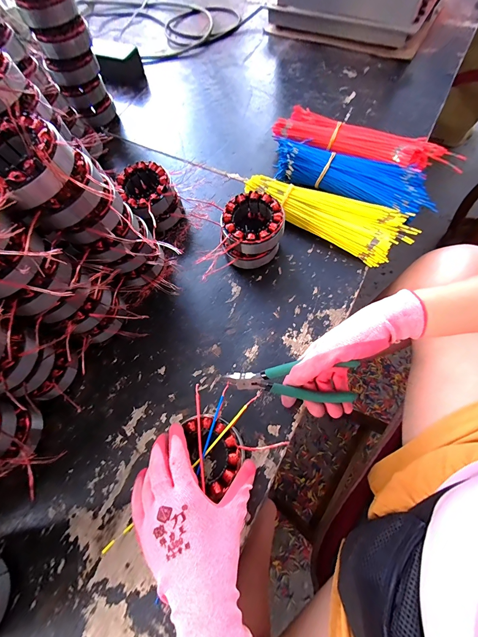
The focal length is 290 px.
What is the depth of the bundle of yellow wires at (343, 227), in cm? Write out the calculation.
Edge pixels: (246, 180), (388, 260)
Physical size ~ 26.1 cm
Size in pixels = sqrt((388 - 246)**2 + (260 - 180)**2) = 163 px
Depth = focal length * physical size / size in pixels = 290 * 26.1 / 163 = 46.4 cm
